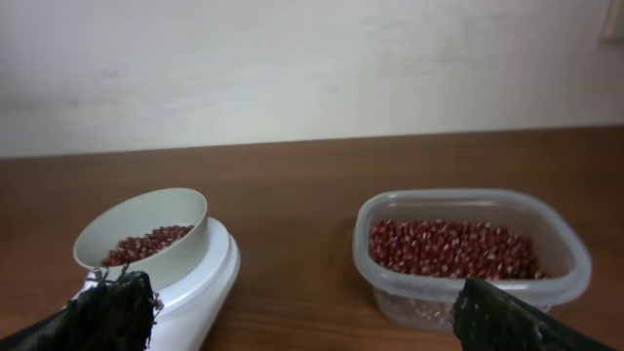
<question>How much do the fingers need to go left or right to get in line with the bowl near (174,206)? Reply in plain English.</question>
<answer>The lateral shift required before the jaws line up with the bowl near (174,206) is 153 mm to the left.</answer>
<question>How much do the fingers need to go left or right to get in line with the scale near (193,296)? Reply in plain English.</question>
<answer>The lateral shift required before the jaws line up with the scale is 105 mm to the left.</answer>
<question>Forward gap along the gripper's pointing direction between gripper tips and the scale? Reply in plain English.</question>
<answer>Measured along the approach axis, the fingertips are short of the scale by 140 mm.</answer>
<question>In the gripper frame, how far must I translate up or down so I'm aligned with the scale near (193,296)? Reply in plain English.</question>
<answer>For the arm to point straight at the scale near (193,296), its up/down shift in gripper coordinates is 146 mm down.</answer>
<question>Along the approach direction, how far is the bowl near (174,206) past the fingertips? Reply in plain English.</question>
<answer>Looking down the gripper's axis, the fingertips are behind the bowl near (174,206) by 234 mm.</answer>
